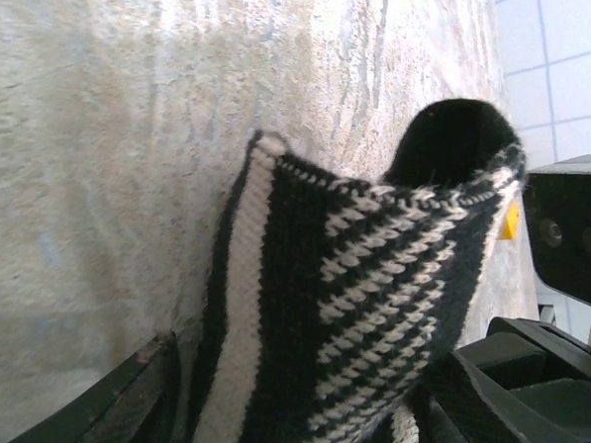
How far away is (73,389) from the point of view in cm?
8.2

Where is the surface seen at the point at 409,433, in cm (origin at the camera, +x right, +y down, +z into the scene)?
(2.4, 4.4, 8.1)

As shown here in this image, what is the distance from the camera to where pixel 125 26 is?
0.309 feet

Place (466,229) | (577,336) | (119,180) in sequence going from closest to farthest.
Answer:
(466,229) → (119,180) → (577,336)

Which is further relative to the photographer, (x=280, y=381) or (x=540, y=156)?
(x=540, y=156)

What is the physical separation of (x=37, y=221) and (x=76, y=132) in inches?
0.83

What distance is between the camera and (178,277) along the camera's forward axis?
10.2 cm

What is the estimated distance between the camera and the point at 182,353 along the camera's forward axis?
0.258 ft

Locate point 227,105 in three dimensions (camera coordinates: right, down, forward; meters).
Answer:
(-0.021, -0.035, 0.117)

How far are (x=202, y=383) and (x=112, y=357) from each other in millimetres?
21

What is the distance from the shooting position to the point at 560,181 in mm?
119

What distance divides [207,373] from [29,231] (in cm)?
4.9

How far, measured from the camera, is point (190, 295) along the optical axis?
4.10 inches

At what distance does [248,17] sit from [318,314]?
10.5 cm

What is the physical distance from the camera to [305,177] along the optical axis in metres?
0.06

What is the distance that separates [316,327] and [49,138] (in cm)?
6.8

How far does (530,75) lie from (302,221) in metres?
0.47

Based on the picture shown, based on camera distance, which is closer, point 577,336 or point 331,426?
point 331,426

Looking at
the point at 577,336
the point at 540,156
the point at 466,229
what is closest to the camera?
the point at 466,229

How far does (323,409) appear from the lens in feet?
0.23

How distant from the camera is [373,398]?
0.07 metres

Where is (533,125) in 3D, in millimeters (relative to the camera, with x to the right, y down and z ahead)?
(265, -107, 433)

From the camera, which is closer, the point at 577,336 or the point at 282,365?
the point at 282,365
